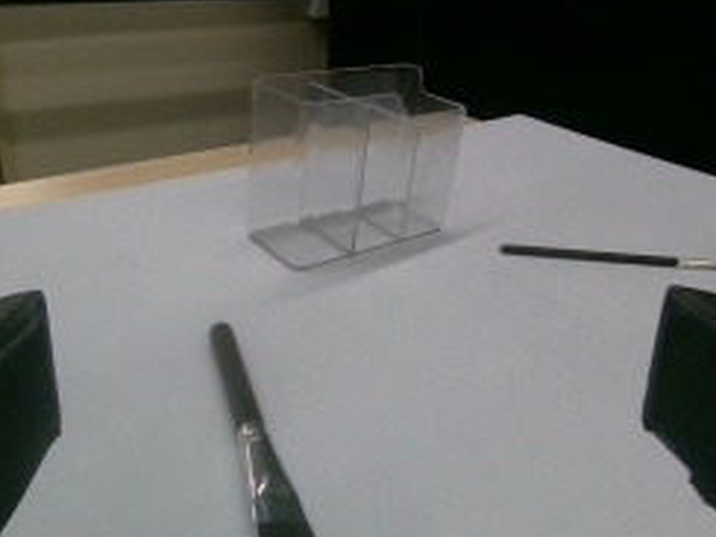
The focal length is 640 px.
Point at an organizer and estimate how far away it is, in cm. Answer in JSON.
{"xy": [353, 139], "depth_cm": 35.1}
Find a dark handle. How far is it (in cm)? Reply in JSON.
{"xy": [242, 403], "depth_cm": 26.0}
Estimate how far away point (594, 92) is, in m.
1.119
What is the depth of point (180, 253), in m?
0.385
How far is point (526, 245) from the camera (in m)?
0.424
